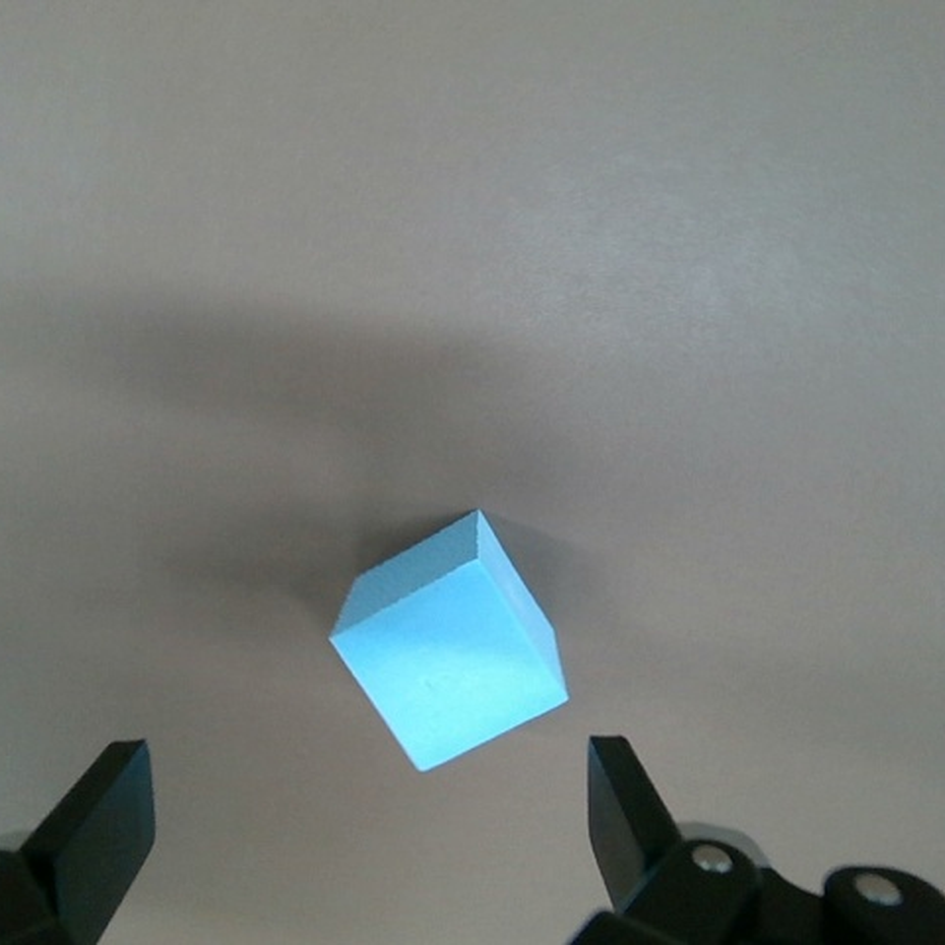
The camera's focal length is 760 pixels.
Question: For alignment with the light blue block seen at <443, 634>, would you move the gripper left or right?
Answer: Right.

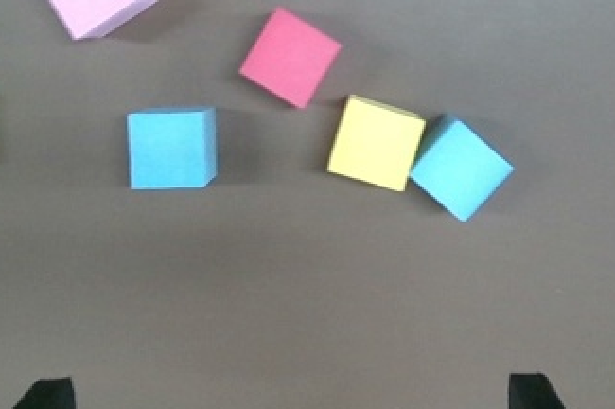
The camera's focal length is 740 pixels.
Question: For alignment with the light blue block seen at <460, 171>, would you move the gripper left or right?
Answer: Right.

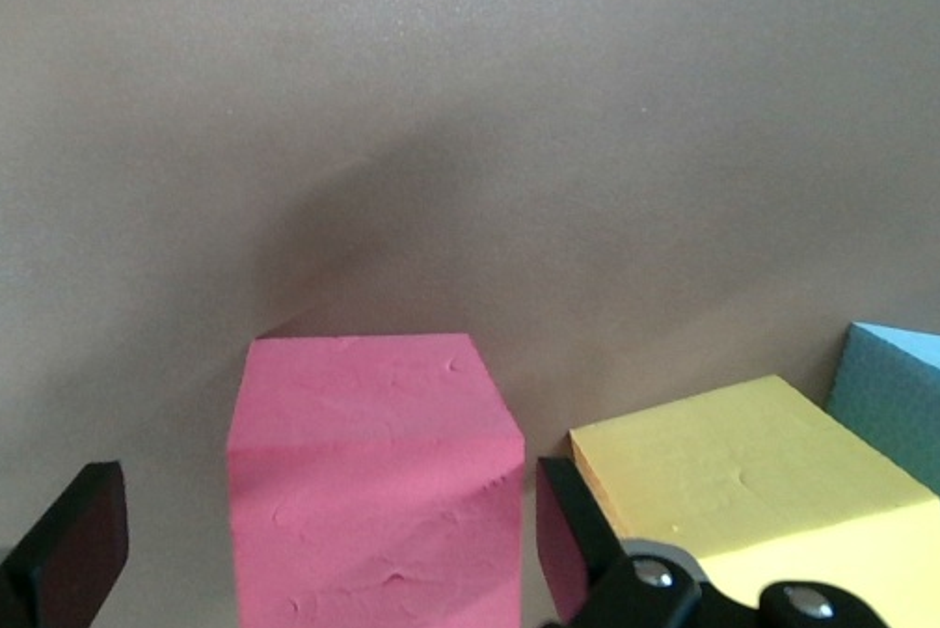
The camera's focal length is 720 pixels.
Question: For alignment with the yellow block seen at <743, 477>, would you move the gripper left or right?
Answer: Right.

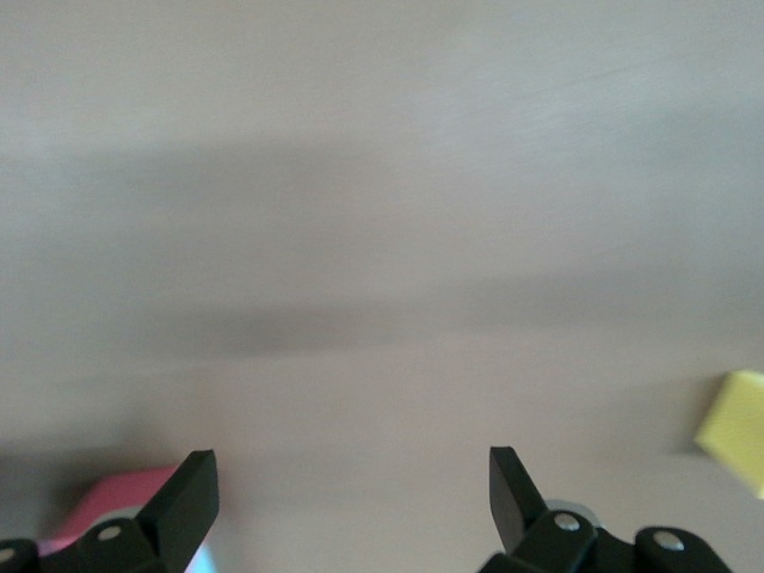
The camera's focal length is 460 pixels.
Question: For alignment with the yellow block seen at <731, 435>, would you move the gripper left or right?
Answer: Right.

